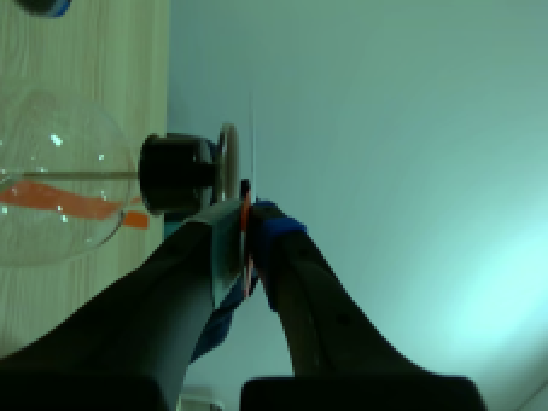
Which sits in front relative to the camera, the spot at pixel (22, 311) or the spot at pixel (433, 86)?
spot at pixel (22, 311)

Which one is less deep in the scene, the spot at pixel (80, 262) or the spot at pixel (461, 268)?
spot at pixel (80, 262)

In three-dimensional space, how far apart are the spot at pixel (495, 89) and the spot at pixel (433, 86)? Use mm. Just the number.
176

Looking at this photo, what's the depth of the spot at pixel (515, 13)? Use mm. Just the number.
822

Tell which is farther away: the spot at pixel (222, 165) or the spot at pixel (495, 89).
spot at pixel (495, 89)

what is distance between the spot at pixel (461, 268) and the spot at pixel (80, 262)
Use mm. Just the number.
1401

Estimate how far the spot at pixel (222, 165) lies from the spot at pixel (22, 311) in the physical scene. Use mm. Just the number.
195

